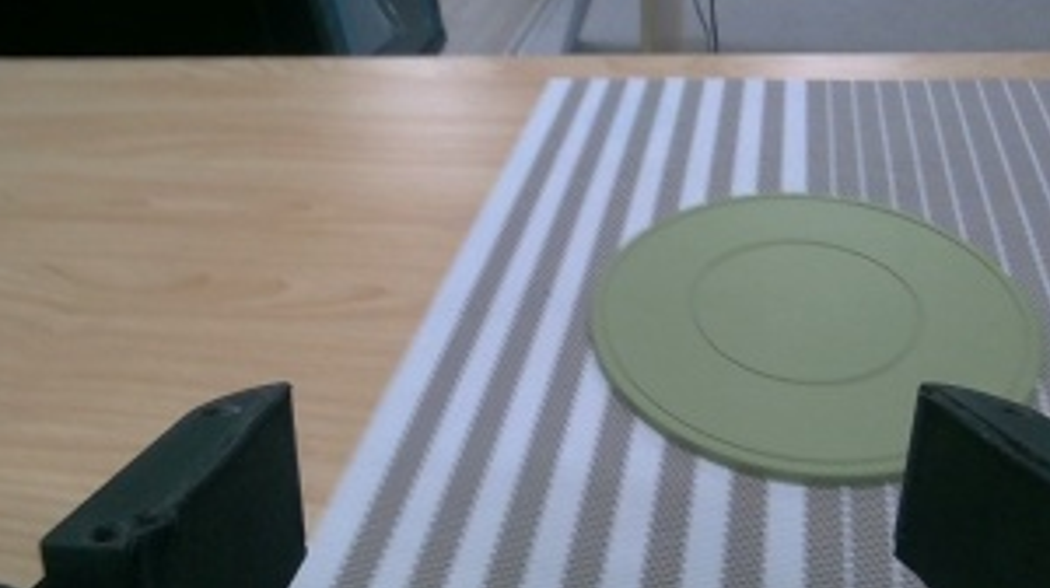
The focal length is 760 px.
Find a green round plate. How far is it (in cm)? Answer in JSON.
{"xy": [789, 306], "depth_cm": 28.9}
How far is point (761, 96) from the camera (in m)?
0.420
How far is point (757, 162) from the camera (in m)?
0.372
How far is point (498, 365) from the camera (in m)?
0.290
